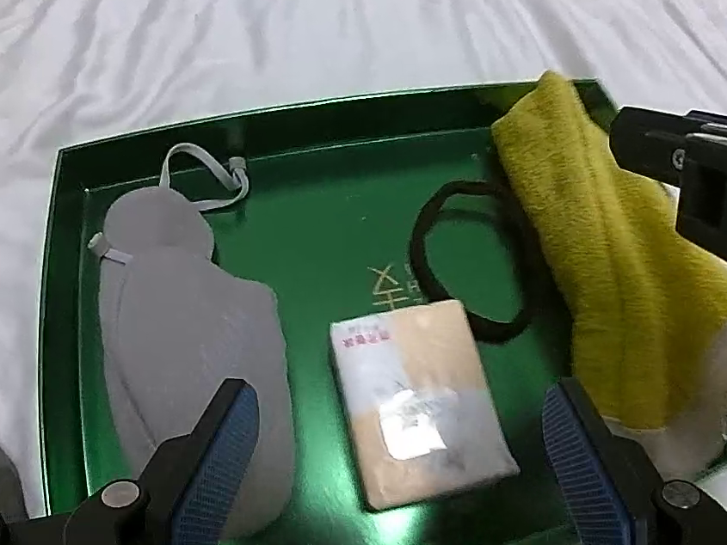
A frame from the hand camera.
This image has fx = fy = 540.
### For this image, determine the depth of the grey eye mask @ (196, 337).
The depth is 17.0 cm.

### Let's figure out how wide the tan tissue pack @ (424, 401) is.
I'd estimate 5.4 cm.

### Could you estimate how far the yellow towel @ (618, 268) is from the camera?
Roughly 20.7 cm from the viewpoint.

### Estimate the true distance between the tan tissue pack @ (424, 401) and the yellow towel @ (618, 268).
Close to 9.5 cm.

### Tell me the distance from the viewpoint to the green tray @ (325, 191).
I'd say 25.8 cm.

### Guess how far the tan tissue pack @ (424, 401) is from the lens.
The camera is 19.0 cm from the tan tissue pack @ (424, 401).

